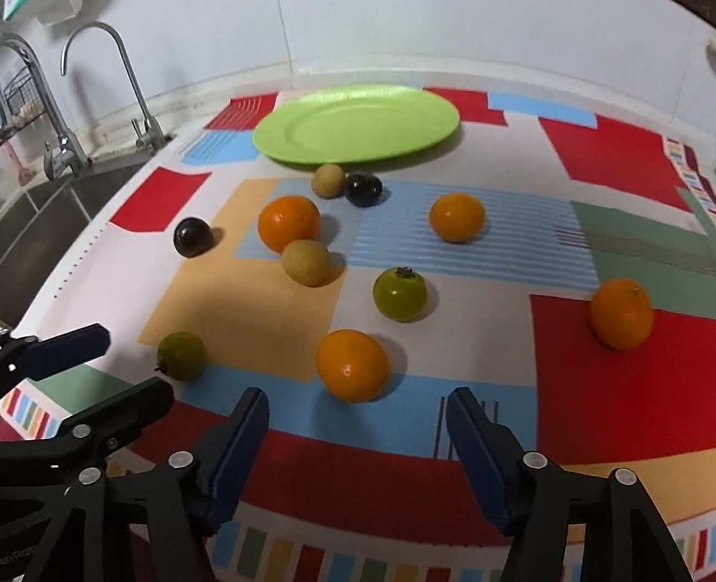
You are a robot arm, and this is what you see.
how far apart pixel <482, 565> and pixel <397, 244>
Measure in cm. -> Around 18.7 cm, point to point.
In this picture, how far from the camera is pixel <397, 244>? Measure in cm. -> Close to 21.6 cm.
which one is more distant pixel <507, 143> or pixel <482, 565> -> pixel <507, 143>
